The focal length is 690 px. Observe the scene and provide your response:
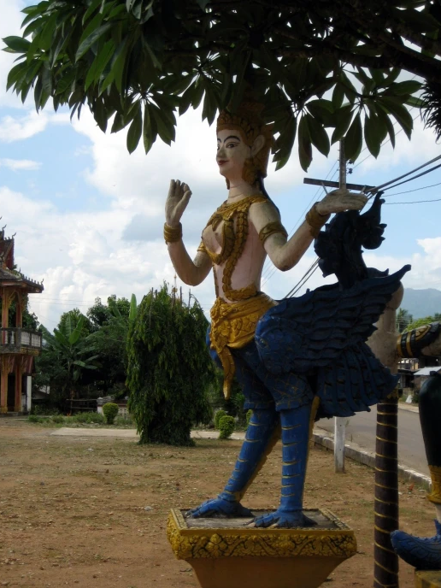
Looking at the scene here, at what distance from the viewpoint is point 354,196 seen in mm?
2896

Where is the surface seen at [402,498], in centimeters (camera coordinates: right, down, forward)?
(222, 249, 837)

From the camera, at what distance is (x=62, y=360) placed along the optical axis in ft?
84.8

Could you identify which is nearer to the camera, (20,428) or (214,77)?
(214,77)

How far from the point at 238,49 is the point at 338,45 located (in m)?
0.66

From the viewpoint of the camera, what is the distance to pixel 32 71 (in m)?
3.00

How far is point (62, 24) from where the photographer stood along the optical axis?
2.57 m

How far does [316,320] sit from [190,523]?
110 centimetres

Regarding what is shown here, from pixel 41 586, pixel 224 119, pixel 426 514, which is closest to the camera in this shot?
pixel 224 119

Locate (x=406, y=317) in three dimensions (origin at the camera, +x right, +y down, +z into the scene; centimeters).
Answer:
(1090, 138, 4040)

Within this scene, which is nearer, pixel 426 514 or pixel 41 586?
pixel 41 586

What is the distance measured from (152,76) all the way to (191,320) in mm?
10613

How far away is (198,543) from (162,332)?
10199mm

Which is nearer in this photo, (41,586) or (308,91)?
(308,91)

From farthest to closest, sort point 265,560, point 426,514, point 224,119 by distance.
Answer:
1. point 426,514
2. point 224,119
3. point 265,560

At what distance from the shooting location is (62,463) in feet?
35.7

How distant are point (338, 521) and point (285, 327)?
37.7 inches

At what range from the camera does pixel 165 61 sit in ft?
11.3

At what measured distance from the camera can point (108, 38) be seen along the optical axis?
249cm

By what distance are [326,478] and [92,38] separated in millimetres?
8491

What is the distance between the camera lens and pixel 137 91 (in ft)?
11.5

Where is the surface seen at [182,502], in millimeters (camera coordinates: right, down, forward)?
(-441, 2411, 7966)

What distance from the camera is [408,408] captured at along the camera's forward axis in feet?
87.5
